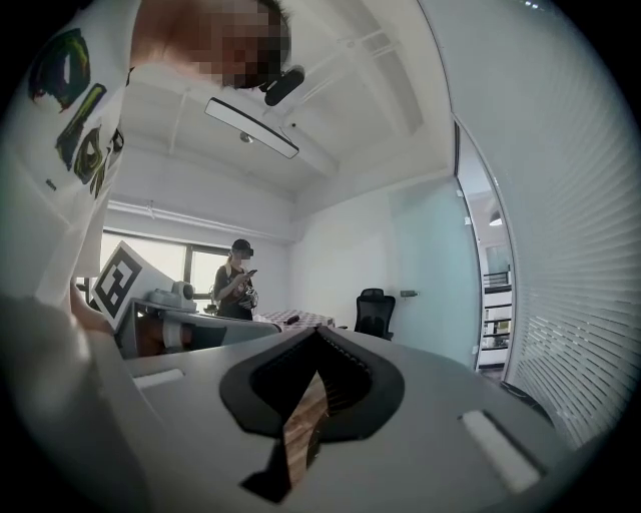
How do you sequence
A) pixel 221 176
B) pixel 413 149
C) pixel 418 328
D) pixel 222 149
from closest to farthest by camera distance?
pixel 418 328 < pixel 413 149 < pixel 222 149 < pixel 221 176

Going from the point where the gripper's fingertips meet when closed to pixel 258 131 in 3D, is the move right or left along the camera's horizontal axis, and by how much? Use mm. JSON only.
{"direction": "left", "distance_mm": 749}

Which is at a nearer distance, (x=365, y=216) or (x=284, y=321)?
(x=284, y=321)

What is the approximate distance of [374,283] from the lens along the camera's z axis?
1976 millimetres

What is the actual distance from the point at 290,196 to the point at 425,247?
9.966 feet

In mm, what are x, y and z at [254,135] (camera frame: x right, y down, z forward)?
(-821, -1483, 1517)

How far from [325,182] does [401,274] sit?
90.61 inches

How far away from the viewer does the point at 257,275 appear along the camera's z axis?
2.86 meters

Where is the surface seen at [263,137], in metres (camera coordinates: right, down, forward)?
(-0.718, -1.478, 1.572)

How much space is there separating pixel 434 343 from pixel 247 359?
2107 mm

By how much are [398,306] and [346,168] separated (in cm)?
252.1

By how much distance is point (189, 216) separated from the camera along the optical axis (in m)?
1.72

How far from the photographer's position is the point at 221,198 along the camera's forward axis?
7.689 feet

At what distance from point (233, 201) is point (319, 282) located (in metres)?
2.17

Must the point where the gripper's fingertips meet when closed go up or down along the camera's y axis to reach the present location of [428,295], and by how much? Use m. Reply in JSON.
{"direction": "down", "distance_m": 0.418}

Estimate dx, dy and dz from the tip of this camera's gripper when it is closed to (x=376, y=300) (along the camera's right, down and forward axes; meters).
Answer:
(0.716, 0.533, 1.718)

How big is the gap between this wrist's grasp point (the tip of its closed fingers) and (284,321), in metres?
1.67

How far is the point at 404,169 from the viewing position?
192.4cm

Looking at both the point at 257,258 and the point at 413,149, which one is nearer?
the point at 413,149

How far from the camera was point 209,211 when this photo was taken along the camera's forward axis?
2.17 m

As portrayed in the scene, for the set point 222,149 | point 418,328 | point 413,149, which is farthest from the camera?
point 222,149

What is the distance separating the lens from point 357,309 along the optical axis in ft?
6.52

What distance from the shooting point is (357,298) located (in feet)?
6.90

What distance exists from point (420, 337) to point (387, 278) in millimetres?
840

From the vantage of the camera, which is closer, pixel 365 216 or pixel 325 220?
pixel 365 216

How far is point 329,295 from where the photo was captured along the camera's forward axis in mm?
2456

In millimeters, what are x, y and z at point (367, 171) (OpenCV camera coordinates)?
(797, -1415, 2346)
